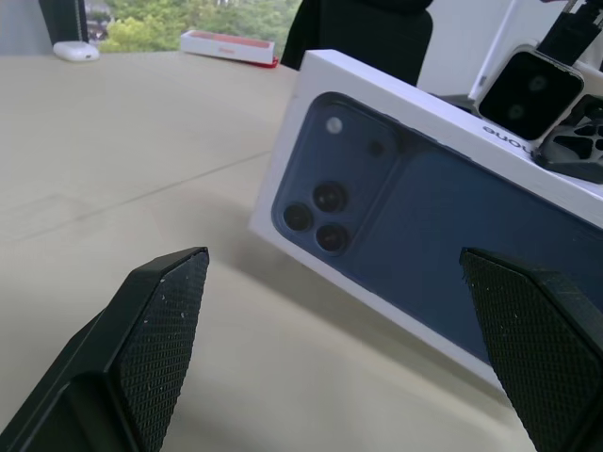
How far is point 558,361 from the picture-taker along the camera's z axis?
0.211 ft

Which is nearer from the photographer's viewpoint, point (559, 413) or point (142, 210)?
point (559, 413)

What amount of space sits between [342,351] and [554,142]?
143mm

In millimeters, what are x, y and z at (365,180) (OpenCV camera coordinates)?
(28, -21, 165)

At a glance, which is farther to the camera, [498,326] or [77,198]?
[77,198]

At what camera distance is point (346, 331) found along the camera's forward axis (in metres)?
0.22

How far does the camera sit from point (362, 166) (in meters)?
0.16

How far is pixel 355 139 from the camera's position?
0.526 feet

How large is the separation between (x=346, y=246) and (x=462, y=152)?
0.07 metres

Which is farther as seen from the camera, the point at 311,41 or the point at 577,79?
the point at 311,41

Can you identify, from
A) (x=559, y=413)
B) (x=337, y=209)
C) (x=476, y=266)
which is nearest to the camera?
(x=559, y=413)

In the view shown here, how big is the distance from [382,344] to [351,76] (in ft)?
0.48

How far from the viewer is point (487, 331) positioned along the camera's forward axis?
8.8 centimetres

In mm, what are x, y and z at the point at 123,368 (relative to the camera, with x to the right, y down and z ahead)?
(-29, 22, 58)

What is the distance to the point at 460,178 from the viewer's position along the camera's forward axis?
5.78 inches

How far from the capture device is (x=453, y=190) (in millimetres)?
150

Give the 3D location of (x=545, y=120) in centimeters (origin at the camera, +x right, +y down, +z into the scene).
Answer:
(13.3, -5.9, 19.9)

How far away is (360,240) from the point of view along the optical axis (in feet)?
0.58

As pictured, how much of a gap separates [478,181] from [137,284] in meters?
0.13

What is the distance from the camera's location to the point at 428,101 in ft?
0.51

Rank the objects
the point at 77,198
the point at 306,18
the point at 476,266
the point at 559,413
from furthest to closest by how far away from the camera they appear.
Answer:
the point at 306,18 → the point at 77,198 → the point at 476,266 → the point at 559,413

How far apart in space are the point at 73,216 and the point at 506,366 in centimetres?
26.8

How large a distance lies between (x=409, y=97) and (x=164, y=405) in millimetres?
136
